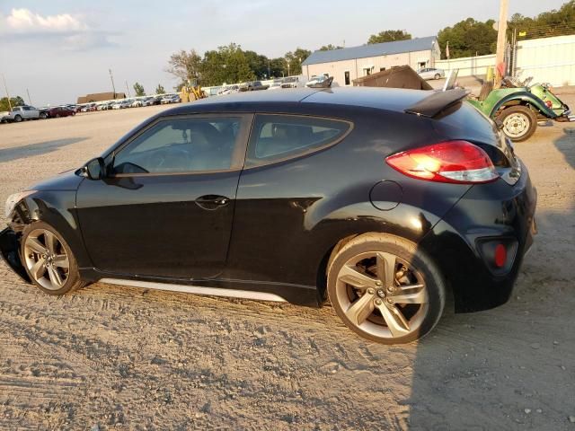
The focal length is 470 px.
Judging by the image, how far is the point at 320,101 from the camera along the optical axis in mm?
3109

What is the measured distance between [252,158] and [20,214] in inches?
90.8

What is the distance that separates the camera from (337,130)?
2914 millimetres

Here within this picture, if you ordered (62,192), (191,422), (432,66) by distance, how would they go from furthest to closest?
(432,66)
(62,192)
(191,422)

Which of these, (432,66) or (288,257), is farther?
(432,66)

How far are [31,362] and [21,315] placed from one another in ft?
2.73

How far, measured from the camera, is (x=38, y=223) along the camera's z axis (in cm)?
391

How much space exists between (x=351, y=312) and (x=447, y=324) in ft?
2.28

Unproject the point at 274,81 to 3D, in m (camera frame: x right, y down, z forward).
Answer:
(-1.60, -16.54, 57.50)

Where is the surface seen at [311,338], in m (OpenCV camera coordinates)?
(0.16, 0.83, 3.13)

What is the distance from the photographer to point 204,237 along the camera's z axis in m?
3.23

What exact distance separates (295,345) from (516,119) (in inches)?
339

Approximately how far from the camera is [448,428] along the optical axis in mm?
2240

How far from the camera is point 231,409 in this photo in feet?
8.32

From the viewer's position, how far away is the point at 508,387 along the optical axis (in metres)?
2.48

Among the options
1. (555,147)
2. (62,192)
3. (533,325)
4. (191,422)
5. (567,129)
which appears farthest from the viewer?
(567,129)

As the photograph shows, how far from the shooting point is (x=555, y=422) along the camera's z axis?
2.21 metres

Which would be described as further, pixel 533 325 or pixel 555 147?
pixel 555 147

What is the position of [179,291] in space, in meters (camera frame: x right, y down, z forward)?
(-0.81, 0.57, 3.49)

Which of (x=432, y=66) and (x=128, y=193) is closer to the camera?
(x=128, y=193)

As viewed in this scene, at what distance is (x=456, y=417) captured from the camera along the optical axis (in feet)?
7.58

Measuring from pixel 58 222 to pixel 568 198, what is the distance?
538cm

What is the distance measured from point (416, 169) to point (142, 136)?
2064 millimetres
